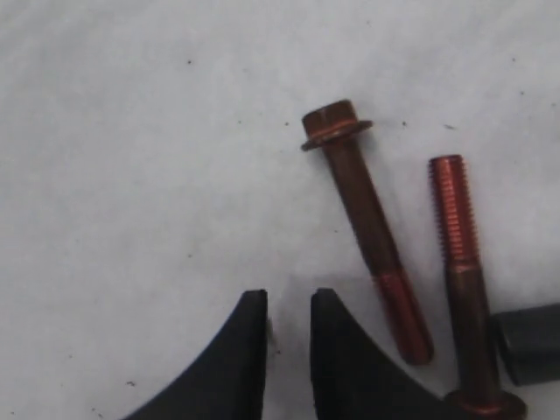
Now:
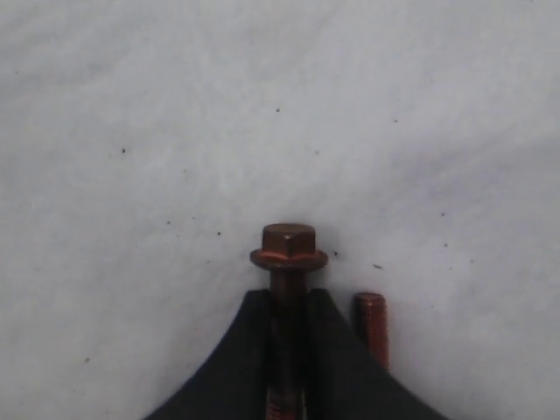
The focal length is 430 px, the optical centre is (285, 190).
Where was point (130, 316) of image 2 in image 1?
[219, 215]
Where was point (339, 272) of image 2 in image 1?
[409, 142]
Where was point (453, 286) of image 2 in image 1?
[537, 134]
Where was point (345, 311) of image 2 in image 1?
[421, 181]
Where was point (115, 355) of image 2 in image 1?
[212, 253]
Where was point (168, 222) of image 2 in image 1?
[238, 122]
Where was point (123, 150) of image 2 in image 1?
[189, 62]
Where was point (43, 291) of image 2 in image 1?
[143, 204]
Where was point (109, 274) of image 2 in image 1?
[195, 179]
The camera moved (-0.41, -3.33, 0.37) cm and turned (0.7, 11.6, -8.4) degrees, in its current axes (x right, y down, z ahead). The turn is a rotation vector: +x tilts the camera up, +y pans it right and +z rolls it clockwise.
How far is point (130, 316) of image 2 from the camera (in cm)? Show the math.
In image 1: (219, 215)
Lens distortion: small
Without the rotation = (219, 215) rotated by (-0.7, -11.6, 8.4) degrees = (122, 205)
Disparity in y = 205 - 316 = -111 px
Pixels from centre = 205 - 190 = 15 px
Depth = (focal length · move down - pixels from centre · move ahead) / disparity = (430 · (-3.33) - 15 · 0.37) / (-111) = (-1431.9 - 5.55) / (-111) = -1437.45 / (-111) = 13.0 cm
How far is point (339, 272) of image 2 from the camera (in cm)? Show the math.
In image 1: (409, 142)
Lens distortion: small
Without the rotation = (409, 142) rotated by (-0.7, -11.6, 8.4) degrees = (324, 161)
Disparity in y = 161 - 272 = -111 px
Pixels from centre = 161 - 190 = -29 px
Depth = (focal length · move down - pixels from centre · move ahead) / disparity = (430 · (-3.33) - (-29) · 0.37) / (-111) = (-1431.9 - (-10.73)) / (-111) = -1421.17 / (-111) = 12.8 cm
